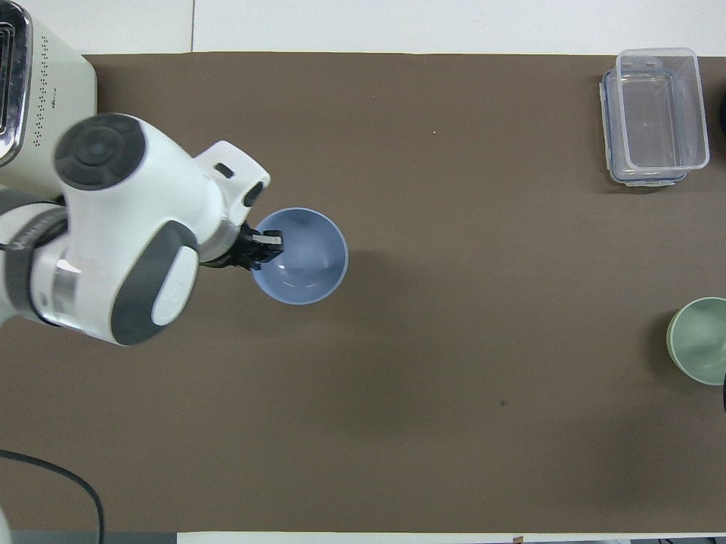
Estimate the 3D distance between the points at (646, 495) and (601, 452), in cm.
9.4
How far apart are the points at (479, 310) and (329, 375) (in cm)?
26.7
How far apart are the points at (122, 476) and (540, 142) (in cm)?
86.9
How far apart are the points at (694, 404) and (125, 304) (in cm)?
83.3
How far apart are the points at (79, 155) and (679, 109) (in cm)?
88.4
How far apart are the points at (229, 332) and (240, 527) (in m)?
0.31
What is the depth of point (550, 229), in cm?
86.6
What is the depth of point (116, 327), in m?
0.40
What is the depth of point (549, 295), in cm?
85.2
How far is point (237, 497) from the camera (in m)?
0.82
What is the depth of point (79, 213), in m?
0.38
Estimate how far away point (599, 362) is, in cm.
84.2
